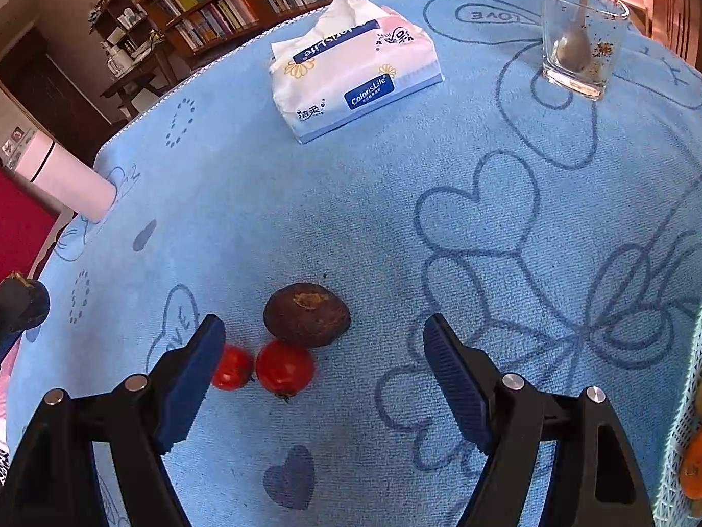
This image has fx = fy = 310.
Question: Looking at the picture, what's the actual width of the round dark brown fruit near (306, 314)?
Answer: Best guess: 4 cm.

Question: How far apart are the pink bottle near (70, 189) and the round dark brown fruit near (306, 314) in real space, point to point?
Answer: ~38 cm

